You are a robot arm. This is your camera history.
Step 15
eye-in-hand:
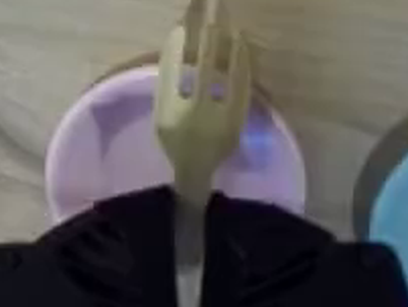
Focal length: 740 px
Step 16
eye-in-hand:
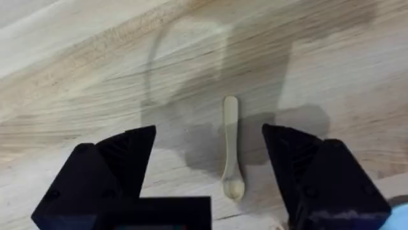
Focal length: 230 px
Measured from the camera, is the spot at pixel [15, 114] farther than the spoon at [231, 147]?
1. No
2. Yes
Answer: 2
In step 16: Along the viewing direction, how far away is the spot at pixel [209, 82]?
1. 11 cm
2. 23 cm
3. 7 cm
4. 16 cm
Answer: 2
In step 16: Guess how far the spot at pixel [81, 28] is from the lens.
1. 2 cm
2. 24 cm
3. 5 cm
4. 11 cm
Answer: 2
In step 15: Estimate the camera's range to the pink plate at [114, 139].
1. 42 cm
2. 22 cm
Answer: 2
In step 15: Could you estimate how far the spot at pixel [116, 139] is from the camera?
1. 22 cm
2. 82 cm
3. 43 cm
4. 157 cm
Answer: 1
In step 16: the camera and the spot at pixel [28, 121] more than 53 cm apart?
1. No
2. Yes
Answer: 1
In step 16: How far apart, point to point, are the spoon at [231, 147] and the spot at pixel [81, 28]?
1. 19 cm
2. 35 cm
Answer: 1
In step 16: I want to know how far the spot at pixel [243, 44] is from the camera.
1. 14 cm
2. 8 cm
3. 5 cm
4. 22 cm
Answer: 4
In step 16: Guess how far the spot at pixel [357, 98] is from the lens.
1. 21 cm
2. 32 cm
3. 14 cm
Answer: 1
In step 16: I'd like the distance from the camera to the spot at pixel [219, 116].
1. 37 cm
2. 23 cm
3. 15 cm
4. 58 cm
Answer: 2
